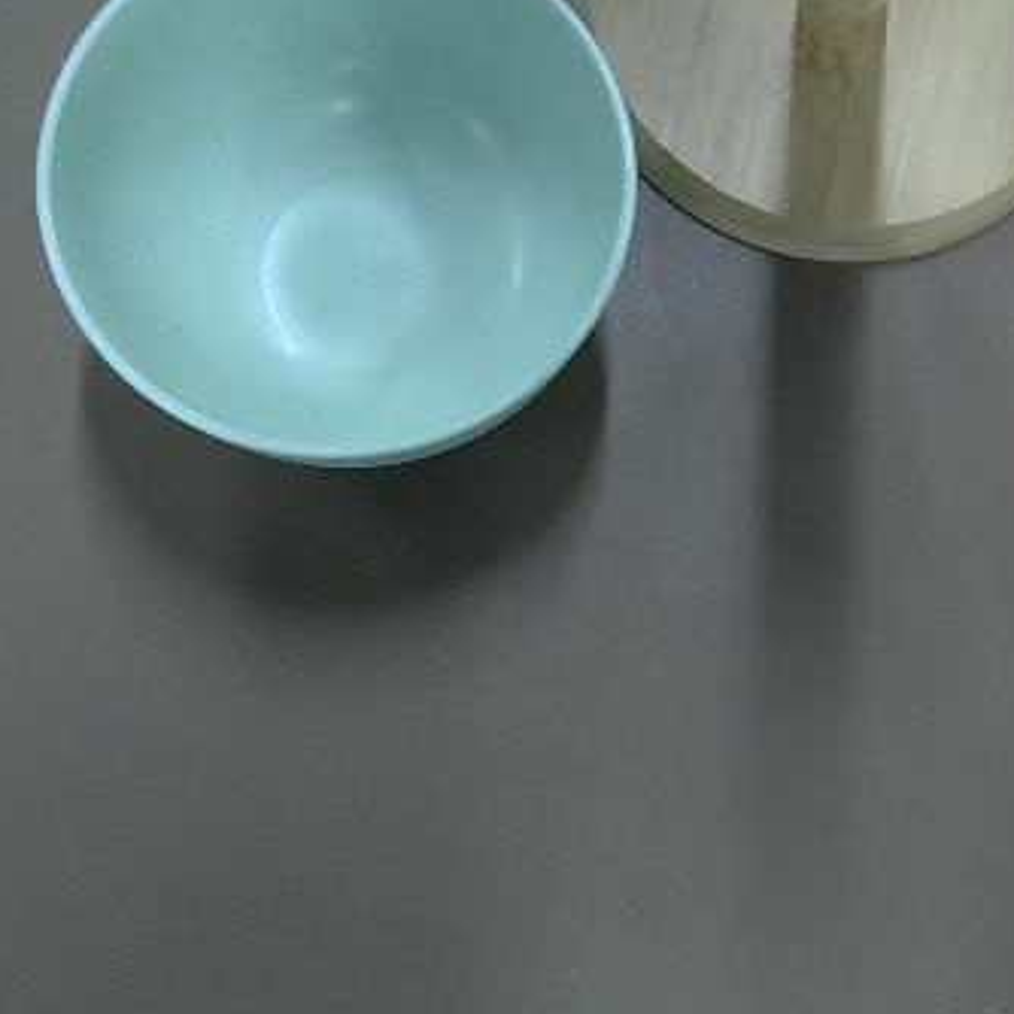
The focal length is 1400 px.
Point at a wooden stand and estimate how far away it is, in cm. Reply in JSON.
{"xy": [851, 92], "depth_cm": 37.7}
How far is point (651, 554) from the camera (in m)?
0.366
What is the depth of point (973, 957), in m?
0.354
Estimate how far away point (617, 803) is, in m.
0.355
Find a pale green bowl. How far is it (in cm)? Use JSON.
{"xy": [338, 183], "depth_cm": 36.5}
